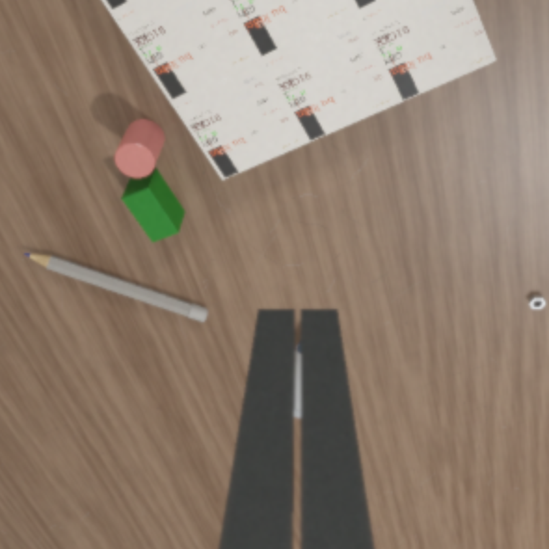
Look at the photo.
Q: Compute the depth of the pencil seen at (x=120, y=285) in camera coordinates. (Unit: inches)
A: I'd estimate 20.0 in.
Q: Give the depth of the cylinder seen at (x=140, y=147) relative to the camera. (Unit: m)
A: Maybe 0.412 m.
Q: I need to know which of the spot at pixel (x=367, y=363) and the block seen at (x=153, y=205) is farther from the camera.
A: The spot at pixel (x=367, y=363) is the farther one.
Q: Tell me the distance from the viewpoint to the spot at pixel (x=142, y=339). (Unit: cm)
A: The spot at pixel (x=142, y=339) sits about 55.2 cm away.
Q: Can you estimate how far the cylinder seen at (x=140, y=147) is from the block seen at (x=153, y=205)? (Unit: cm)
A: Roughly 4.3 cm.
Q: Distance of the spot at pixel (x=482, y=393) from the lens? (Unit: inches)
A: Its depth is about 22.2 in.
